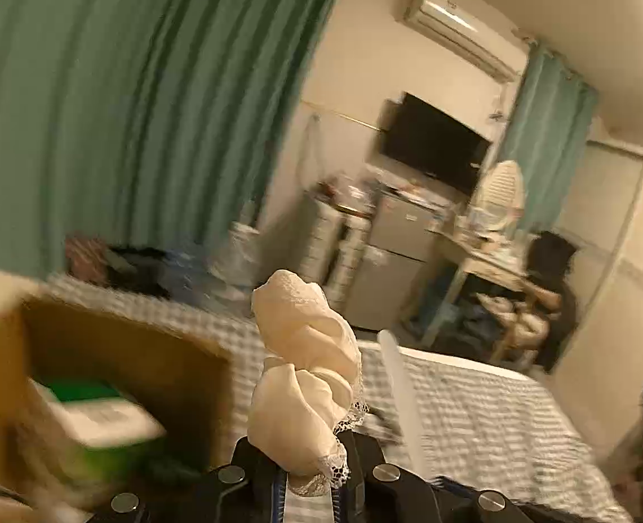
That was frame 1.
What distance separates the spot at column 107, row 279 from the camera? 1.5 m.
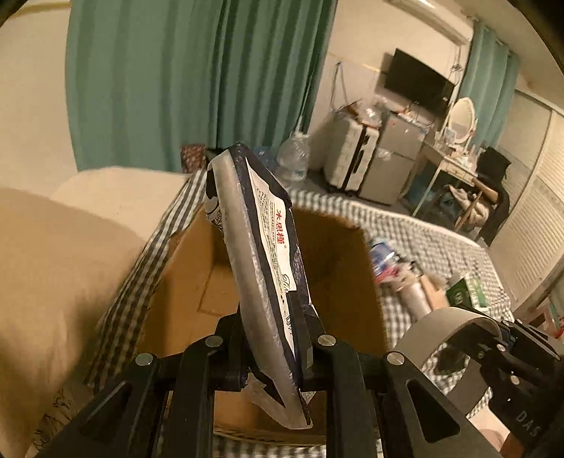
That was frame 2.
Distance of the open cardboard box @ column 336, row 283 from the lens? 0.3 m.
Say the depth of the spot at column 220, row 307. 0.3 m.
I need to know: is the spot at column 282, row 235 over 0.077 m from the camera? Yep.
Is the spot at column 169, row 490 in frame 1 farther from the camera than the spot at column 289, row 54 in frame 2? Nope.
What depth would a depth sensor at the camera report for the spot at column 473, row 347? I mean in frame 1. 1.7 m.
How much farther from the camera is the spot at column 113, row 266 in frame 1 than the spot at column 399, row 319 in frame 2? 1.3 m.
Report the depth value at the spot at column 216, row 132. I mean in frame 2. 1.9 m.
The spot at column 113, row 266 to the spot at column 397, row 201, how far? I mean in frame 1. 1.5 m.
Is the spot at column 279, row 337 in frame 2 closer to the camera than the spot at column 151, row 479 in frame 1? Yep.
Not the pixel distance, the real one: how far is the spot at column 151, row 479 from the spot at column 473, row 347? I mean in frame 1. 1.8 m.
